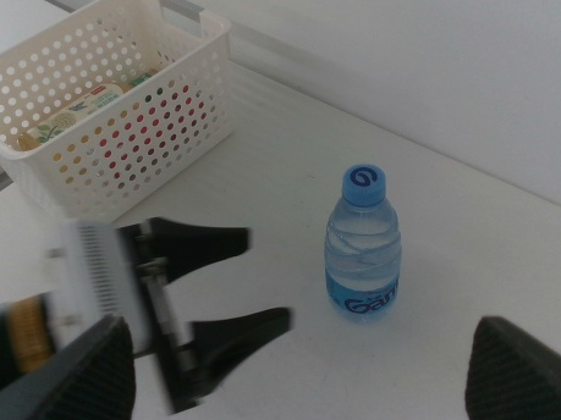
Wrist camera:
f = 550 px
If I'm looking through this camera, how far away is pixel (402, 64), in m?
0.617

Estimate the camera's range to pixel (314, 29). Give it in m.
0.676

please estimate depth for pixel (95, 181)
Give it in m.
0.560

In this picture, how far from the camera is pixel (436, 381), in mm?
479

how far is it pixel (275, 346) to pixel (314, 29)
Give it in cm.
38.6

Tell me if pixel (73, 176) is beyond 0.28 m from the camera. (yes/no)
Yes.

